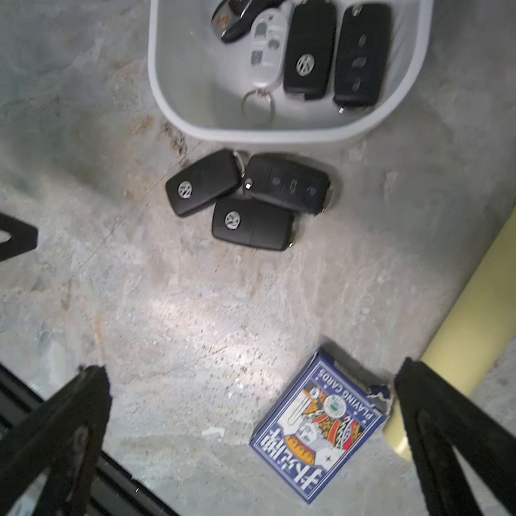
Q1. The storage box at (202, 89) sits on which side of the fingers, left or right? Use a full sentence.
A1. The storage box at (202, 89) lies to the gripper's left.

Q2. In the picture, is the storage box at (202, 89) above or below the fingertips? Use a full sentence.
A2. The storage box at (202, 89) appears above the fingertips in the picture.

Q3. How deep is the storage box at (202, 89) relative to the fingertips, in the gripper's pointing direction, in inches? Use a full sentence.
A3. The forward distance from the fingertips along the tool axis to the storage box at (202, 89) is 8.7 inches.

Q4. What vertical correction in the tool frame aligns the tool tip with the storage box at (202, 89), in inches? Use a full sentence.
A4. The vertical component of the storage box at (202, 89)'s offset from the gripper axis, in the wrist image, is 3.8 inches up.

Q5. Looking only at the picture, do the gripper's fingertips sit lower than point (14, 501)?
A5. No.

